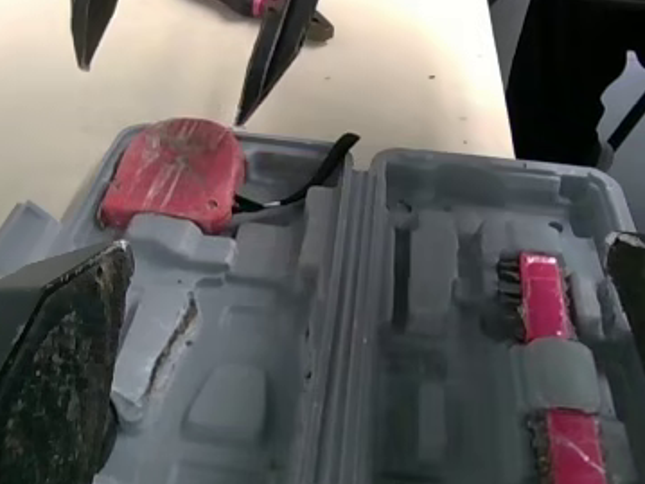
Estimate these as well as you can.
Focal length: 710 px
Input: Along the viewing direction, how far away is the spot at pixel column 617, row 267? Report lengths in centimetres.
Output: I'd estimate 10.1 cm.
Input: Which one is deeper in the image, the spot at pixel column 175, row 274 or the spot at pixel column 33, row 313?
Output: That would be the spot at pixel column 175, row 274.
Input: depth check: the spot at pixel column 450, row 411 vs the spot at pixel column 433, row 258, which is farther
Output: The more distant is the spot at pixel column 433, row 258.
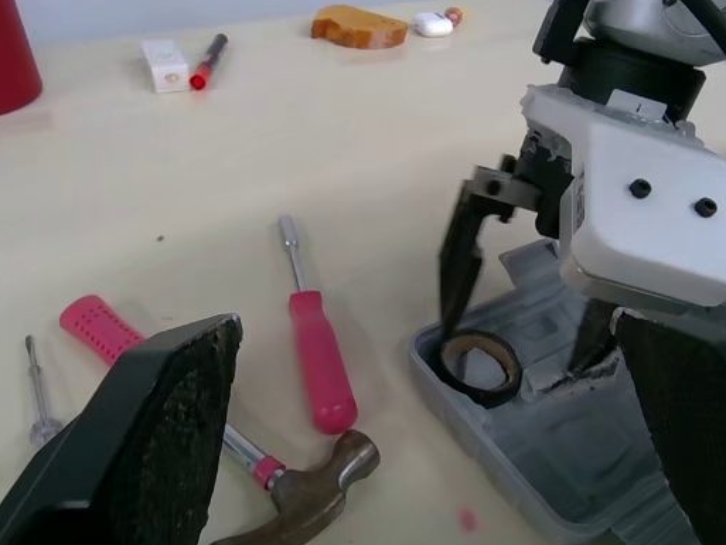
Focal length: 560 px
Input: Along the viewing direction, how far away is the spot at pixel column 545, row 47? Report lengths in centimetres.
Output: I'd estimate 20.0 cm.
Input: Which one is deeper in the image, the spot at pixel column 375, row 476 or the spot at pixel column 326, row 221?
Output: That would be the spot at pixel column 326, row 221.
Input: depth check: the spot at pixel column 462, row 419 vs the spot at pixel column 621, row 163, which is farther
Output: The more distant is the spot at pixel column 462, row 419.
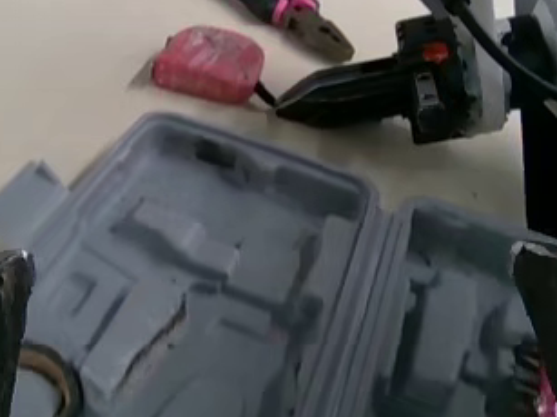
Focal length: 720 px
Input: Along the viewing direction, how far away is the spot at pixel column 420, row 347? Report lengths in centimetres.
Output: I'd estimate 27.0 cm.
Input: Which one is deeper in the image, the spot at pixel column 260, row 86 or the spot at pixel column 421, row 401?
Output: That would be the spot at pixel column 260, row 86.
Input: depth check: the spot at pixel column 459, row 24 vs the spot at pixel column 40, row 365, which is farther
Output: The more distant is the spot at pixel column 459, row 24.
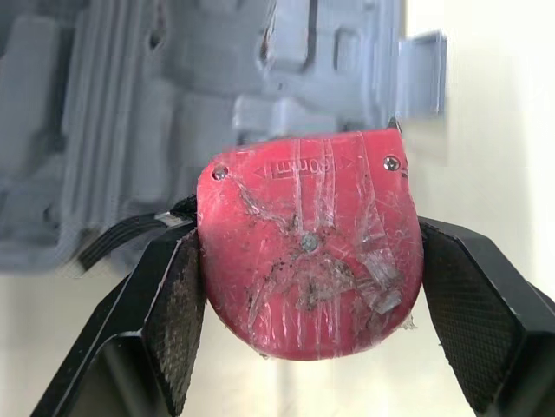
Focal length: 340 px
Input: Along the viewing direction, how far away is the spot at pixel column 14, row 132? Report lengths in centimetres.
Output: I'd estimate 14.3 cm.
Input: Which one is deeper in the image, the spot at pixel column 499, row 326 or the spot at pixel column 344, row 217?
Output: That would be the spot at pixel column 344, row 217.
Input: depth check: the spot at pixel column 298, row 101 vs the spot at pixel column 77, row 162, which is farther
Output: The more distant is the spot at pixel column 298, row 101.
